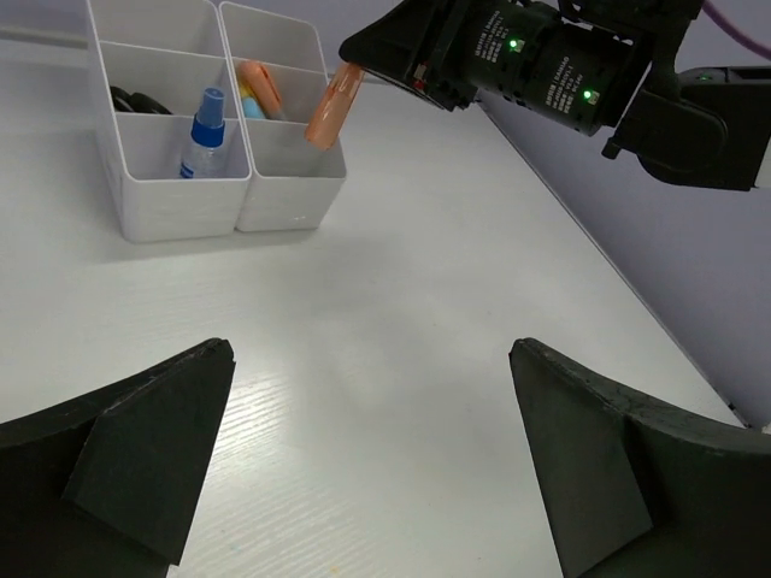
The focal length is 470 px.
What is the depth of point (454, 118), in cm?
77.2
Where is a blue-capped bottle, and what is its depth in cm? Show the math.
Pixel: (205, 151)
Opposite edges: (202, 95), (202, 177)
Size in pixels = 177 - 95 = 82 px
Real size ≈ 6.2 cm
Distance = focal length * real size / size in pixels = 470 * 6.2 / 82 = 35.5 cm
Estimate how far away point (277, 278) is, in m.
0.422
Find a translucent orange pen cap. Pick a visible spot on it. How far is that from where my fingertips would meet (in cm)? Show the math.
Where the fingertips would meet: at (370, 347), depth ≈ 14.9 cm
Translucent orange pen cap: at (322, 131), depth ≈ 39.2 cm
Ahead = object depth - fingertip depth = 39.2 - 14.9 = 24.3 cm
Right of the fingertips ≈ -5.0 cm
Down from the fingertips ≈ -15.3 cm
Distance = sqrt(ahead^2 + right^2 + down^2) = sqrt(24.3^2 + (-5.0)^2 + (-15.3)^2) = 29.1 cm
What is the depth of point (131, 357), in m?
0.326
